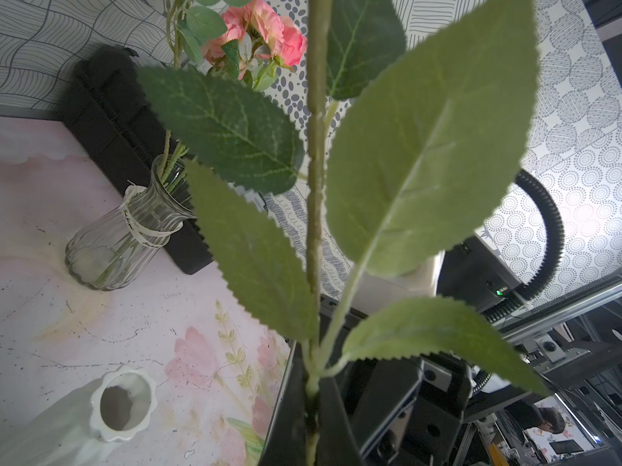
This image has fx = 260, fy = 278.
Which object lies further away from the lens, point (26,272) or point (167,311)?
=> point (167,311)
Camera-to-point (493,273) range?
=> 18.5 centimeters
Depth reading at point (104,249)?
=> 37.0 centimeters
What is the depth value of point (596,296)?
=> 65.1 centimeters
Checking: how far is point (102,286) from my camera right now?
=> 39.7 centimeters
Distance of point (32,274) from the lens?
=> 35.0 centimeters
